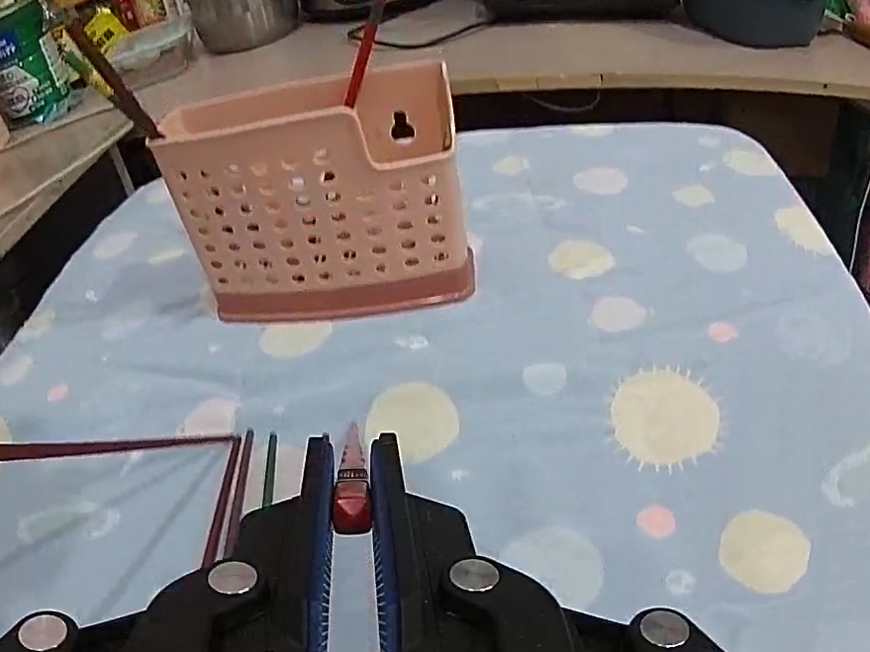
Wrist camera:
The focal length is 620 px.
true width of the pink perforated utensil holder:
17.9 centimeters
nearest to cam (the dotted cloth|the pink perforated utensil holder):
the dotted cloth
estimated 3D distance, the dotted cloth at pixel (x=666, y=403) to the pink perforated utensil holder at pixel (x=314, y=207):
23.4 centimeters
